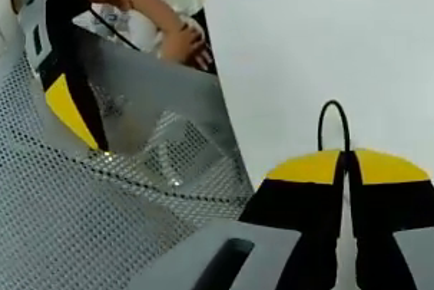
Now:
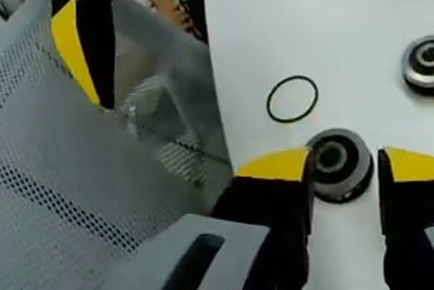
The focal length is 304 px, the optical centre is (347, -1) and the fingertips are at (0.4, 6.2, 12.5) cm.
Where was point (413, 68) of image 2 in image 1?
out of view
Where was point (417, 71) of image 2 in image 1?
out of view
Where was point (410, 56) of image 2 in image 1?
out of view
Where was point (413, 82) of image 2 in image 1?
out of view
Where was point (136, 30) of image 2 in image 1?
[130, 85]
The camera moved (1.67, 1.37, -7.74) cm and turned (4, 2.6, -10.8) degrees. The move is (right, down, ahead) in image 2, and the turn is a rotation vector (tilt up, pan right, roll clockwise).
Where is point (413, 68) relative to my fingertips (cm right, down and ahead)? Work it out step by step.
Same point in image 1: out of view, so can't triangulate
Depth by eye ≈ 18.7 cm
Right of the camera ≈ 4.2 cm
Down from the camera ≈ 4.4 cm
From the fingertips = (right, down, depth) - fingertips = (4.2, 4.4, 18.7) - (0.4, 6.2, 12.5) = (3.8, -1.8, 6.2) cm
Would closing now pinch that exact spot? no
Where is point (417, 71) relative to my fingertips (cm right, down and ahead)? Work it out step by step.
Same point in image 1: out of view, so can't triangulate
Depth by eye ≈ 18.4 cm
Right of the camera ≈ 4.4 cm
Down from the camera ≈ 4.5 cm
From the fingertips = (right, down, depth) - fingertips = (4.4, 4.5, 18.4) - (0.4, 6.2, 12.5) = (4.0, -1.7, 5.9) cm
Would closing now pinch that exact spot? no
